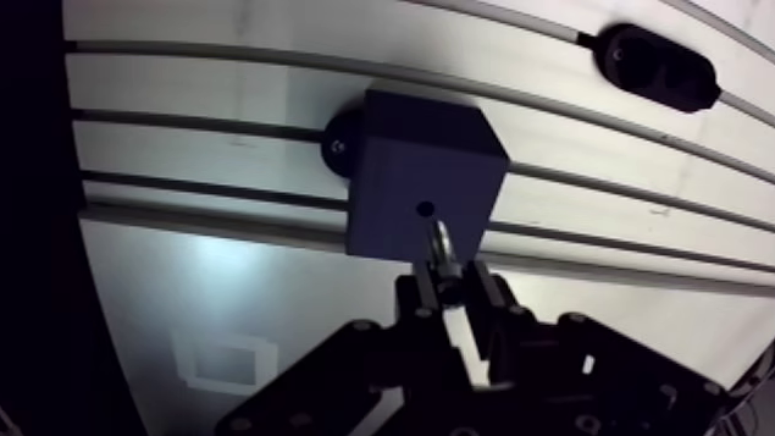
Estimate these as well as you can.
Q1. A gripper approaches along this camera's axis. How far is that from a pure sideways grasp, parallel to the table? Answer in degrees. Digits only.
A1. 58

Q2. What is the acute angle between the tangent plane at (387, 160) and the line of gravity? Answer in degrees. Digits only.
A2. 90

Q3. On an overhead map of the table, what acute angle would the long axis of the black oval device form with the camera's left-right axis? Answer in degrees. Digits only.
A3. 12

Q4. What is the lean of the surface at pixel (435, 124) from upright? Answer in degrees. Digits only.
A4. 4

